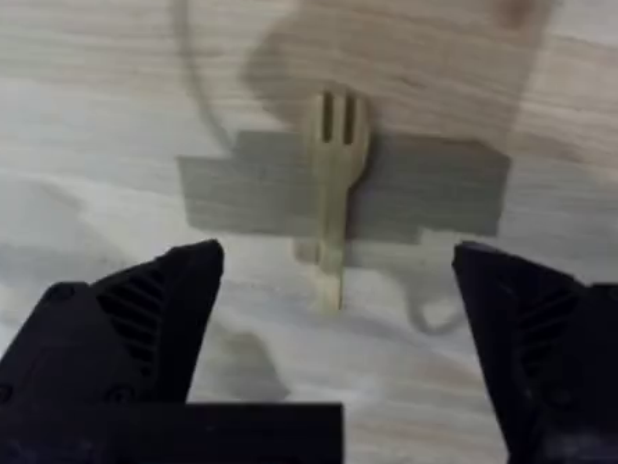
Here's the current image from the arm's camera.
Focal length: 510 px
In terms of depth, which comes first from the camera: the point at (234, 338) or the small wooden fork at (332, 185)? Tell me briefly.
It's the small wooden fork at (332, 185).

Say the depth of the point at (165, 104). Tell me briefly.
Roughly 21.2 centimeters from the viewpoint.

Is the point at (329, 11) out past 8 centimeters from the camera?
Yes.

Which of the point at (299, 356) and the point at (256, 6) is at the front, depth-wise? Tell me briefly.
Going with the point at (256, 6).

